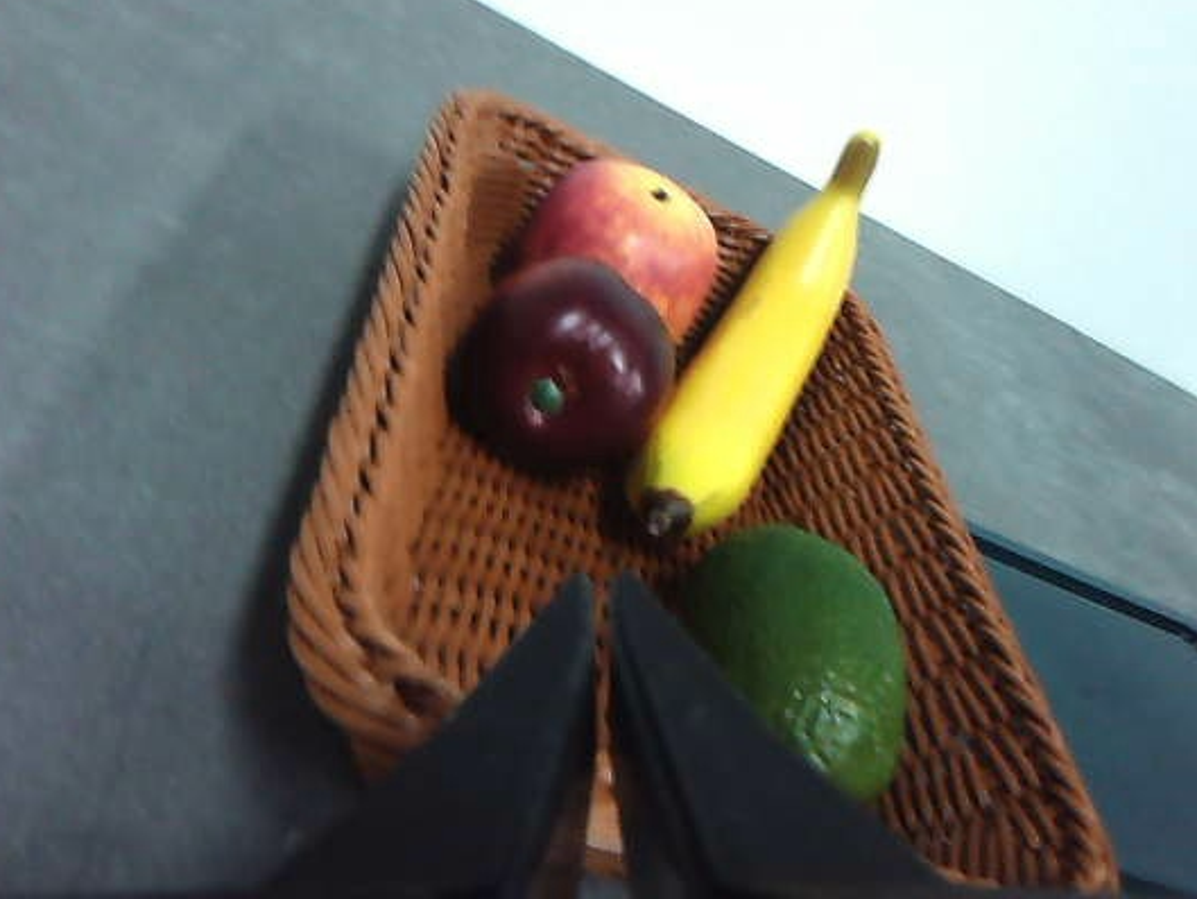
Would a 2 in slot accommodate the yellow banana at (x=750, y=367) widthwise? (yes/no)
Yes
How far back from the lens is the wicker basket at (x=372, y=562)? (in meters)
The camera is 0.191 m from the wicker basket at (x=372, y=562).
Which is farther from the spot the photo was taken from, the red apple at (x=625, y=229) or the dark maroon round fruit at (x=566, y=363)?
The red apple, it's more distant.
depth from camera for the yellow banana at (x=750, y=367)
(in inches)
The camera is 13.6 in from the yellow banana at (x=750, y=367).
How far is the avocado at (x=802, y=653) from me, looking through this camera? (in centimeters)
24.2 cm or so.
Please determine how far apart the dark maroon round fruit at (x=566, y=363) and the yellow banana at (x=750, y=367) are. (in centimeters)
Estimated: 8.3 cm.
